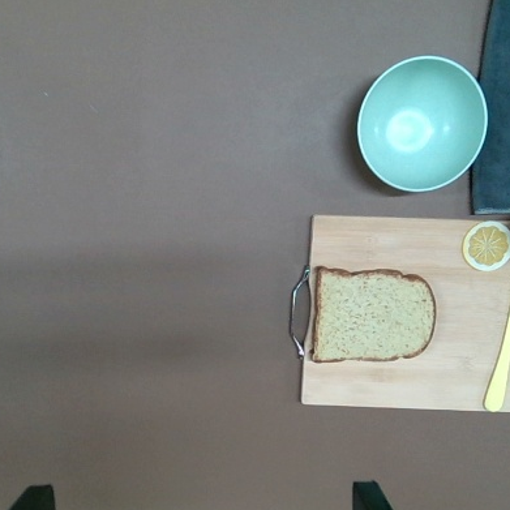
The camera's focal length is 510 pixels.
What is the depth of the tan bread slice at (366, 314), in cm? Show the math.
Actual span ≈ 15.1 cm
Opposite edges: (309, 314), (435, 314)
Span in pixels = 435 − 309 = 126 px
Depth = focal length × actual span / span in pixels = 510 × 15.1 / 126 = 61.1 cm
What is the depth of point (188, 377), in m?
0.644
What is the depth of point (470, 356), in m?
0.620
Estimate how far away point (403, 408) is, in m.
0.641
